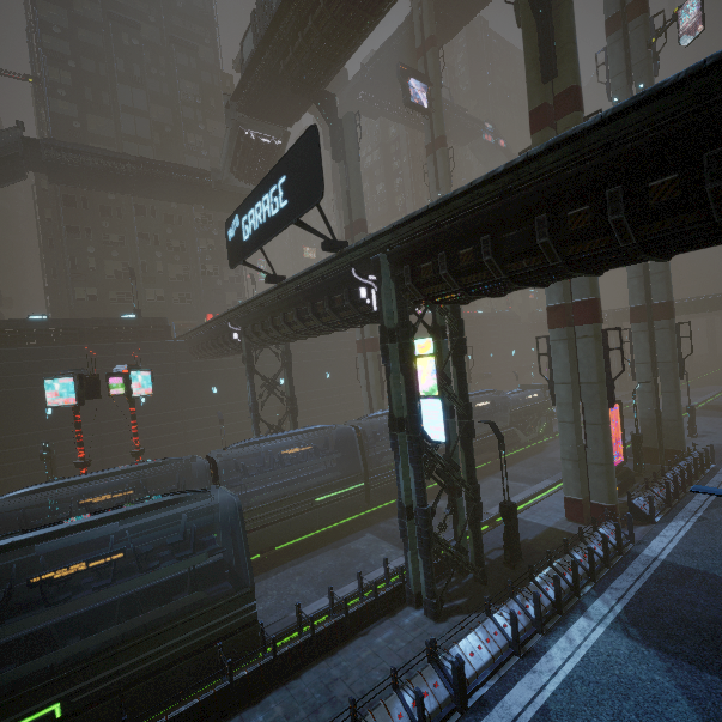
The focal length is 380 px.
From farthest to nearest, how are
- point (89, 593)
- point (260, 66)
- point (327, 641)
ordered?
point (260, 66)
point (327, 641)
point (89, 593)

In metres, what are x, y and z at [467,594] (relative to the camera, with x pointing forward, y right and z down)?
(13.34, 3.76, 8.26)

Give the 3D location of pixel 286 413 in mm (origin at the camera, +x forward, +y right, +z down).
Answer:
(25389, -4935, 3538)

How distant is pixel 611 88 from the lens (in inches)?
970

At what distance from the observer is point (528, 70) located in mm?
17878

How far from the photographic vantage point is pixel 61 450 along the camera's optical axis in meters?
27.9

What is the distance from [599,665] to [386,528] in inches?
503

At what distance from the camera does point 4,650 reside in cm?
990

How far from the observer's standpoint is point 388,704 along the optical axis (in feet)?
28.3

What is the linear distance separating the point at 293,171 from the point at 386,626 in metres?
14.3

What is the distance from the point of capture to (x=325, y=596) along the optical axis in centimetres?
1464

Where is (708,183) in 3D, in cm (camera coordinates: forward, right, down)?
(585, 526, -267)

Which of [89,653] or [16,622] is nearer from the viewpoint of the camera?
[16,622]

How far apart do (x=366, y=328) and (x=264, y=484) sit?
13805 mm

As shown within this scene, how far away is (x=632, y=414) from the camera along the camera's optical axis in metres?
44.7

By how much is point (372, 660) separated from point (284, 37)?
3255 cm

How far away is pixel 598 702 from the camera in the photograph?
887cm

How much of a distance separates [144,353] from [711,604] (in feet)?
117

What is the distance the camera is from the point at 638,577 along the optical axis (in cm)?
1329

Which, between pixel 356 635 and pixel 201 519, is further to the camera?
pixel 201 519

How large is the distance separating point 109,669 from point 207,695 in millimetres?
2436

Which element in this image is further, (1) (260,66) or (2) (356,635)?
(1) (260,66)

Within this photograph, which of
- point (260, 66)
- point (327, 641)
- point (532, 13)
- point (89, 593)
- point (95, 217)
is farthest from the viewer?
point (95, 217)
